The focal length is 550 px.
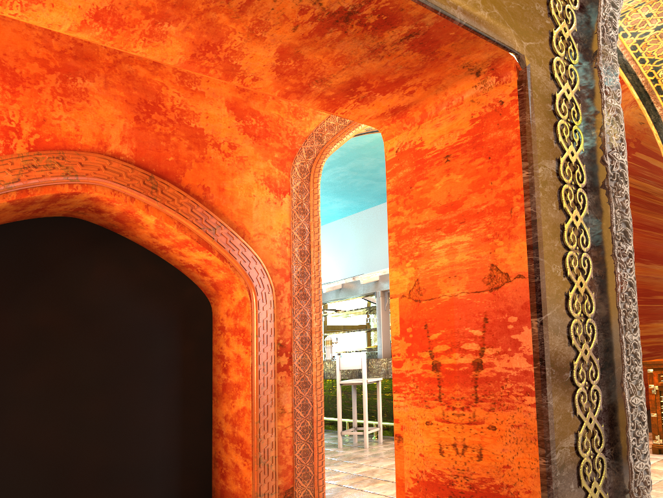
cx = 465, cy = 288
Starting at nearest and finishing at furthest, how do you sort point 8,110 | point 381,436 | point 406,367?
point 406,367 → point 8,110 → point 381,436

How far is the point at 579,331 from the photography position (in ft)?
9.13

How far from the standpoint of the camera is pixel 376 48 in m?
2.53

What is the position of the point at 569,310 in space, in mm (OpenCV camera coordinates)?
(523, 108, 2739)

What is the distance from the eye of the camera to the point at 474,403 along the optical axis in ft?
9.26

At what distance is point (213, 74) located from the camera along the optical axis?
8.77ft

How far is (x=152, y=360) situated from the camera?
4.99 meters

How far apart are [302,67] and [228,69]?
35 cm

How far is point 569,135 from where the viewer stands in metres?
2.91

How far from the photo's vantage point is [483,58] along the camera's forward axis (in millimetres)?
2677

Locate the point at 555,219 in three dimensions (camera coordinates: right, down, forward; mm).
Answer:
(448, -342, 2738)

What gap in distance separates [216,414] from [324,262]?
810 centimetres

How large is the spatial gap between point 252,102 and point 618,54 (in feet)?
12.1

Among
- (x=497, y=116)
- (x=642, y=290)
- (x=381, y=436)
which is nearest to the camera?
(x=497, y=116)

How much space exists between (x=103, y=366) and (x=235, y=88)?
8.75ft

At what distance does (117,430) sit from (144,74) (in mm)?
2976

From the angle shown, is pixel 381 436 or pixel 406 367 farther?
pixel 381 436

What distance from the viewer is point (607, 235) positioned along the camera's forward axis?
309 centimetres

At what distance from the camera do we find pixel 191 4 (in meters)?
2.14

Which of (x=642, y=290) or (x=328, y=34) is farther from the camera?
(x=642, y=290)

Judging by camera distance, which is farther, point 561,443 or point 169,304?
point 169,304

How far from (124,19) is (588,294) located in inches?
94.7

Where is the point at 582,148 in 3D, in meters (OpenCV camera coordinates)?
(0.62, -0.75, 2.97)
